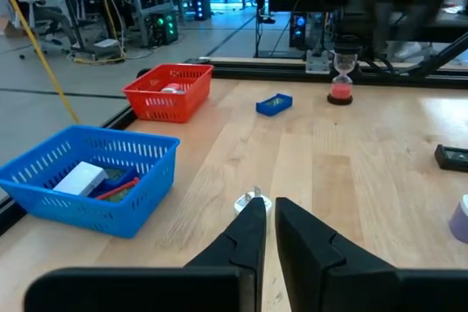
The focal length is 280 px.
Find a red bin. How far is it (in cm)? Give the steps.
Location: (162, 106)
Edges: (124, 93), (208, 93)
Size in pixels = 208 - 124 = 84 px
Actual size ~ 15.0 cm
Distance = focal length * actual size / size in pixels = 280 * 15.0 / 84 = 50.0 cm
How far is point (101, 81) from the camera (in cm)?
317.2
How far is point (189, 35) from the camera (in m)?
4.800
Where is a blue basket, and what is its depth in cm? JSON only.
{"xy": [27, 177], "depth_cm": 29.3}
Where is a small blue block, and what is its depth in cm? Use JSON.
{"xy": [270, 106], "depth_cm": 48.0}
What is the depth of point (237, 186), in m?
0.332
